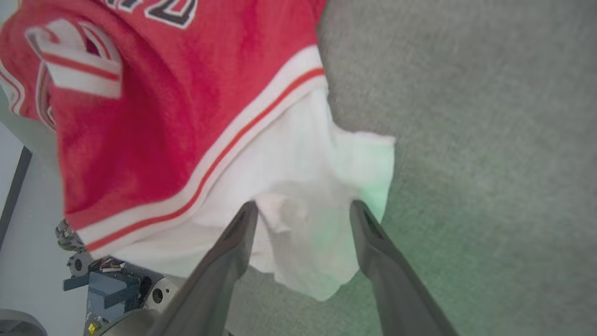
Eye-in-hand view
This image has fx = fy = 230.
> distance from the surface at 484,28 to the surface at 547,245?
11.5 centimeters
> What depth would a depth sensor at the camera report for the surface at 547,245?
10.7 centimeters
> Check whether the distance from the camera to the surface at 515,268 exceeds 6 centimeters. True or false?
true
